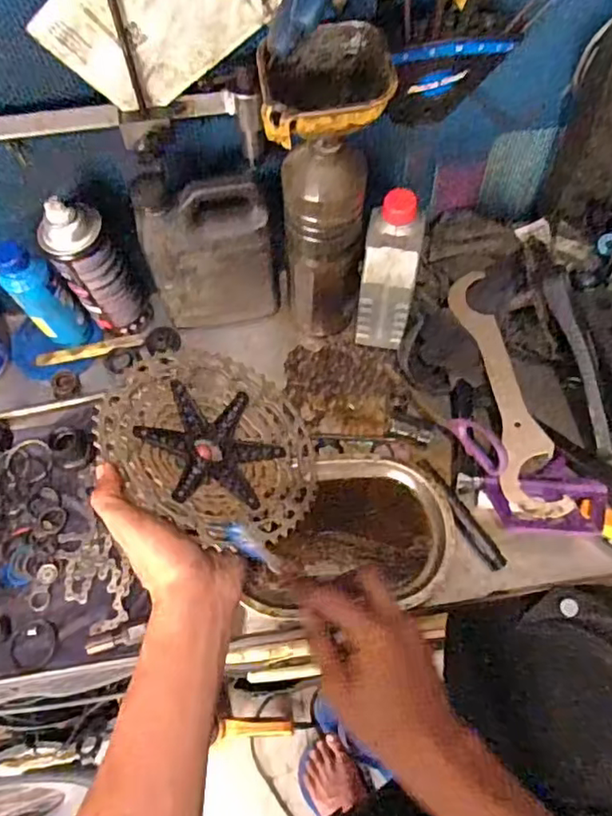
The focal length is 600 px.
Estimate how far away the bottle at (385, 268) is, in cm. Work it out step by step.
Edge pixels: (403, 187), (376, 347)
Real size across the line of sight ≈ 16.7 cm
Size in the image = √((403 - 376)² + (347 - 187)²) = 162 px
Depth = focal length × real size / size in the image = 600 × 16.7 / 162 = 61.9 cm
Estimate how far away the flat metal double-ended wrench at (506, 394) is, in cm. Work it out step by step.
Edge pixels: (461, 277), (545, 519)
Real size across the line of sight ≈ 26.0 cm
Size in the image = √((545 - 461)² + (519 - 277)²) = 256 px
Depth = focal length × real size / size in the image = 600 × 26.0 / 256 = 60.9 cm
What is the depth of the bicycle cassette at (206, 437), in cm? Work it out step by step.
Edge pixels: (98, 448), (314, 448)
Real size across the line of sight ≈ 19.4 cm
Size in the image = 314 - 98 = 216 px
Depth = focal length × real size / size in the image = 600 × 19.4 / 216 = 53.9 cm
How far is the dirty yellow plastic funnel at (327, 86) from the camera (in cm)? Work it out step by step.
Edge pixels: (261, 110), (397, 74)
Real size across the line of sight ≈ 10.5 cm
Size in the image = √((397 - 261)² + (110 - 74)²) = 141 px
Depth = focal length × real size / size in the image = 600 × 10.5 / 141 = 44.7 cm
